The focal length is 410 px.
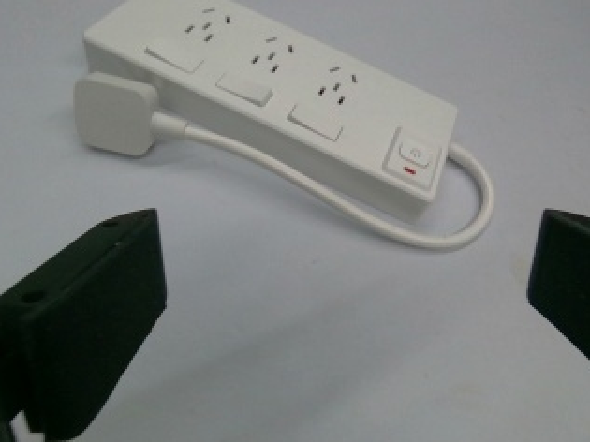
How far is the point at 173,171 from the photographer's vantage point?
0.22 metres

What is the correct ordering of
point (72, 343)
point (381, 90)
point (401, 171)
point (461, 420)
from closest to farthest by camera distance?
point (72, 343) → point (461, 420) → point (401, 171) → point (381, 90)

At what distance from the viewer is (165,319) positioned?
7.19 inches

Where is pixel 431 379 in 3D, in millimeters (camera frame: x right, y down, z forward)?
(65, 76, 190)

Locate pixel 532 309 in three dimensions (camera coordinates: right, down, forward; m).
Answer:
(0.133, 0.050, 0.218)

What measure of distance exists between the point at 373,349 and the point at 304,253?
5.8 centimetres

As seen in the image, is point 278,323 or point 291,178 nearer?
point 278,323

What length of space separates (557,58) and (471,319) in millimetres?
295

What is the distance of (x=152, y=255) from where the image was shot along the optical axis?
91mm

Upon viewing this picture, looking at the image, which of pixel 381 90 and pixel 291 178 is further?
pixel 381 90

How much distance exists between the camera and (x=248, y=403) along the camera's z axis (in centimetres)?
17.1

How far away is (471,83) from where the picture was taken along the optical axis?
1.028 feet

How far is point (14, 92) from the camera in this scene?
23.0cm

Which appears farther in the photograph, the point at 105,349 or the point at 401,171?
the point at 401,171

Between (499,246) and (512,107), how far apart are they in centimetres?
13.5

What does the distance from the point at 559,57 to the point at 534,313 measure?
0.28m

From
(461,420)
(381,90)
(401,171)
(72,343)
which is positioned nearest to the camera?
(72,343)

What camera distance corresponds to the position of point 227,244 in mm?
207

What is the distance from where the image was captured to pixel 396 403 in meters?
0.18

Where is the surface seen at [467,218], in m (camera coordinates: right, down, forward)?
(0.106, -0.002, 0.244)

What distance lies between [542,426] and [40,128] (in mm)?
295

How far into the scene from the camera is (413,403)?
0.598 feet

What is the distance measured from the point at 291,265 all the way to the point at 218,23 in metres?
0.16
